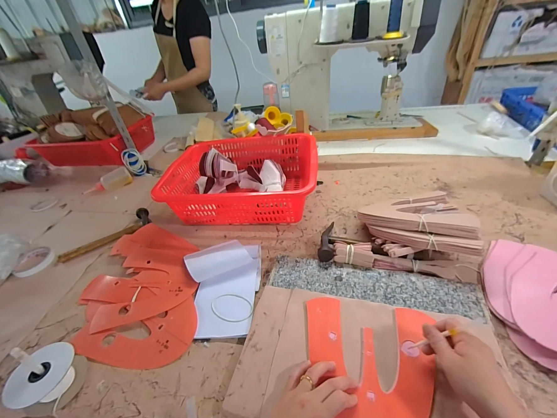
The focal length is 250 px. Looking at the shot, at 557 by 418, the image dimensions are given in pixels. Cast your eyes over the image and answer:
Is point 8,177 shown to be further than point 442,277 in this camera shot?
Yes

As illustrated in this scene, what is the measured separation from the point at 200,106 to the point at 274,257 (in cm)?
112.7

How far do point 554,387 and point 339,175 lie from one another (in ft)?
2.041

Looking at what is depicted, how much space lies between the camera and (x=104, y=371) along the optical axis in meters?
0.431

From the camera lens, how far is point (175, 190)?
70.9cm

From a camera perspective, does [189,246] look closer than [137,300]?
No

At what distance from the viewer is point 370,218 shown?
0.575 meters

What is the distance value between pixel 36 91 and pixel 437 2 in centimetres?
158.0

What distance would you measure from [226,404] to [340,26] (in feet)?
3.346

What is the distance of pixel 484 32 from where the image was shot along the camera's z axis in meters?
1.490

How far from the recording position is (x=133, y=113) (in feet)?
3.289

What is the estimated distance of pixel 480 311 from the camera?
0.431m

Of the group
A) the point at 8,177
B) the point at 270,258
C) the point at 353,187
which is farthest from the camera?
the point at 8,177

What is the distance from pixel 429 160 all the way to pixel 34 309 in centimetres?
110.1

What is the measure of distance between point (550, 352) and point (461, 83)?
1898 mm

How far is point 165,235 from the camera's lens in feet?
2.195

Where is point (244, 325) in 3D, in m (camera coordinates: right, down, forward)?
(-0.063, 0.217, 0.467)

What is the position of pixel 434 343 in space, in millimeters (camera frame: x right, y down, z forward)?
(214, 185, 344)

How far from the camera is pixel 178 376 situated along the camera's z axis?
0.417m

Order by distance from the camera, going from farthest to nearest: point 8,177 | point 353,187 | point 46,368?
1. point 8,177
2. point 353,187
3. point 46,368

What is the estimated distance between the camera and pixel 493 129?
0.862 m

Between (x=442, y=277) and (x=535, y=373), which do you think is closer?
(x=535, y=373)

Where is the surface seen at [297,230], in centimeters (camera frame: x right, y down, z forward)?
(5.0, 5.7, 65.6)
